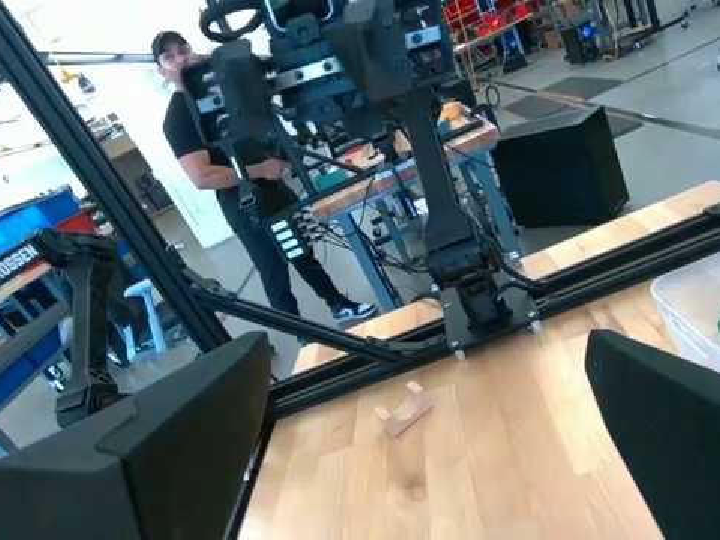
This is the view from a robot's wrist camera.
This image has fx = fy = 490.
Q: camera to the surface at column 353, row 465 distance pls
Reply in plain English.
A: In camera coordinates, the surface at column 353, row 465 has a depth of 21.9 in.
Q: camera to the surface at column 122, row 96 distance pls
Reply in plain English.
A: In camera coordinates, the surface at column 122, row 96 has a depth of 183.1 in.
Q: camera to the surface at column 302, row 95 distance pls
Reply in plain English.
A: In camera coordinates, the surface at column 302, row 95 has a depth of 15.0 in.
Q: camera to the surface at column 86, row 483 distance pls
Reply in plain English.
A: In camera coordinates, the surface at column 86, row 483 has a depth of 2.0 in.
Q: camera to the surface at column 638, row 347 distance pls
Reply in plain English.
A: In camera coordinates, the surface at column 638, row 347 has a depth of 3.5 in.
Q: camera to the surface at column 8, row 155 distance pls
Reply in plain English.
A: In camera coordinates, the surface at column 8, row 155 has a depth of 169.6 in.
